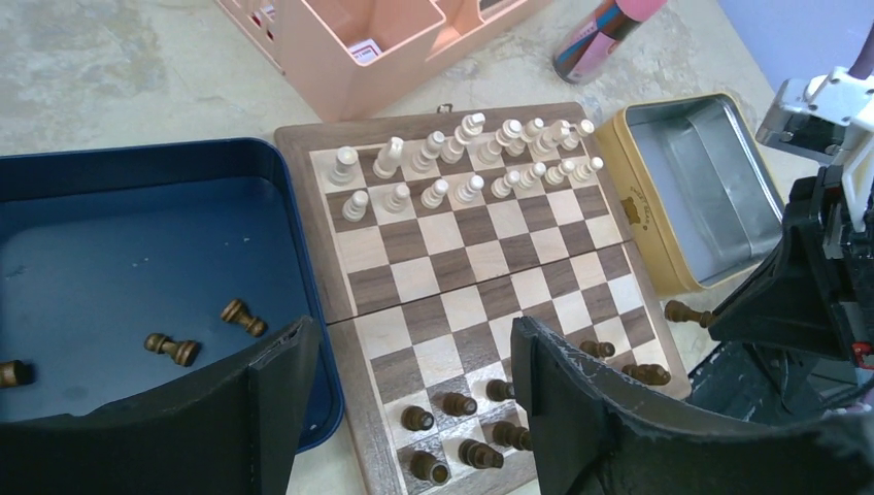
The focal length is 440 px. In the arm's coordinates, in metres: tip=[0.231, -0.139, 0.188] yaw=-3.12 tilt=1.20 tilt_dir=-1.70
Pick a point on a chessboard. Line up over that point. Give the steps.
Chessboard: at (432, 273)
Going straight down, the gripper lands at: (346, 366)
Offset right in the picture ≈ 0.056 m
Offset up in the picture ≈ 0.067 m
Picture right, in the arm's axes = (cos(yaw), sin(yaw)) = (cos(-3.12), sin(-3.12)) = (-1.000, -0.022)
Picture up, in the arm's axes = (-sin(yaw), cos(yaw)) = (0.022, -1.000)
Move = offset right * picture right + offset up * picture up = 0.056 * (-1.000, -0.022) + 0.067 * (0.022, -1.000) = (-0.055, -0.068) m
Goal = tip + move = (0.231, -0.139) + (-0.055, -0.068) = (0.176, -0.207) m
Distance to move = sqrt((-0.055)^2 + (-0.068)^2) = 0.087 m
Lined up before the move (within 0.02 m)? 0.087 >= 0.02, so no
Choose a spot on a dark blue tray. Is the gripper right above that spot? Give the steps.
Dark blue tray: at (149, 231)
Going straight down, the gripper lands at: (346, 366)
Offset right in the picture ≈ -0.128 m
Offset up in the picture ≈ 0.081 m
Picture right, in the arm's axes = (cos(yaw), sin(yaw)) = (cos(-3.12), sin(-3.12)) = (-1.000, -0.022)
Picture up, in the arm's axes = (-sin(yaw), cos(yaw)) = (0.022, -1.000)
Move = offset right * picture right + offset up * picture up = -0.128 * (-1.000, -0.022) + 0.081 * (0.022, -1.000) = (0.130, -0.078) m
Goal = tip + move = (0.231, -0.139) + (0.130, -0.078) = (0.361, -0.217) m
Distance to move = sqrt(0.130^2 + (-0.078)^2) = 0.152 m
Lined up (within 0.02 m)? 0.152 >= 0.02, so no
